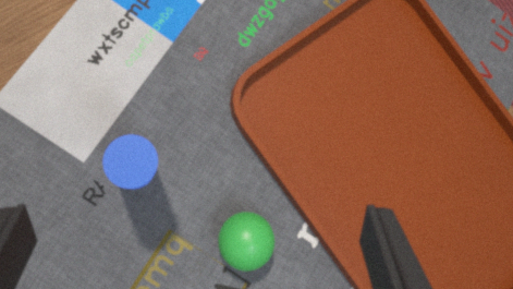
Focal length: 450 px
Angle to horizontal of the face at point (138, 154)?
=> 0°
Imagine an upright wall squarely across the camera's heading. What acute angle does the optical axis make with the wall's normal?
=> 75°
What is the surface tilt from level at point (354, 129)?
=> 0°
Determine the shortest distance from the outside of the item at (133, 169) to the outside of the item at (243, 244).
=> 0.06 m
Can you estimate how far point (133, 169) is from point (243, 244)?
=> 0.10 m
